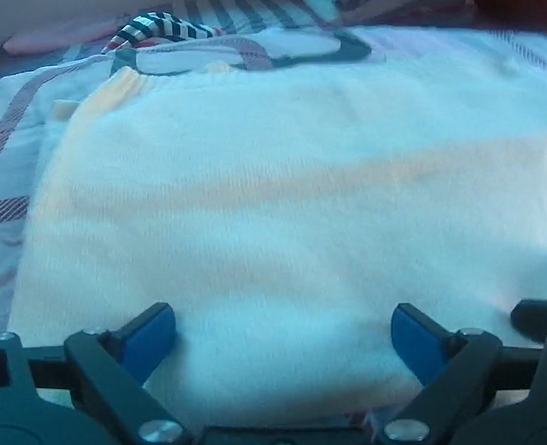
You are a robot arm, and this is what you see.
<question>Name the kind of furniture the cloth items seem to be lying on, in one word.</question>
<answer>Bed</answer>
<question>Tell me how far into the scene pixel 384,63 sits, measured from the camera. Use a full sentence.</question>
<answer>The range from the camera to pixel 384,63 is 345 mm.</answer>
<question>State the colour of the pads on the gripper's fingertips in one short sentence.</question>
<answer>The fingertip pads are blue.</answer>
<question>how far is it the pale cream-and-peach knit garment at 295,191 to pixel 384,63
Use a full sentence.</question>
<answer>The real-world distance between the pale cream-and-peach knit garment at 295,191 and pixel 384,63 is approximately 200 mm.</answer>
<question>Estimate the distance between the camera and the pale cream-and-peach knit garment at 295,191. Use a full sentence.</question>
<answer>In camera coordinates, the pale cream-and-peach knit garment at 295,191 has a depth of 215 mm.</answer>
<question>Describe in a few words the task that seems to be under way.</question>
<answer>Folding or handling a garment</answer>
